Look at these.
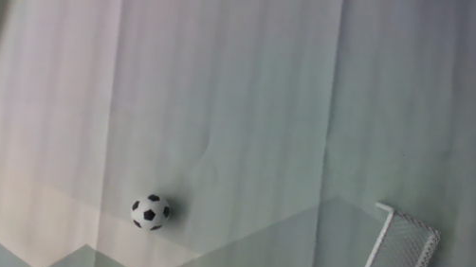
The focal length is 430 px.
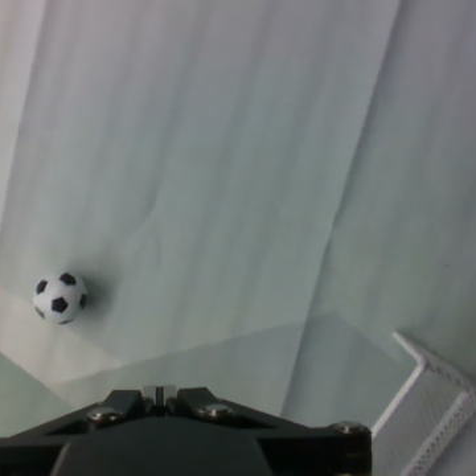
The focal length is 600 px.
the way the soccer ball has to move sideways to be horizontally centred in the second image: right.
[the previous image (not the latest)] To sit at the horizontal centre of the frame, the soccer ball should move right.
